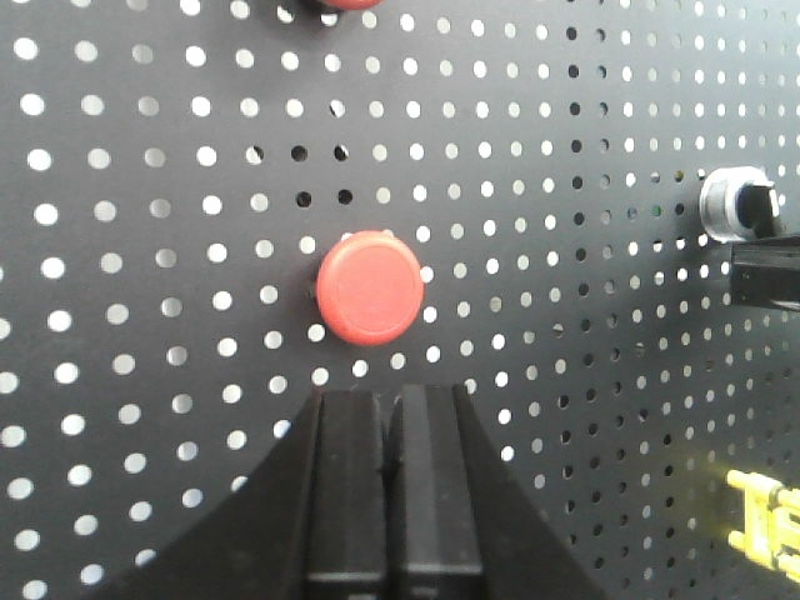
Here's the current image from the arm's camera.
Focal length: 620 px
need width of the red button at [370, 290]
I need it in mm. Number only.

38

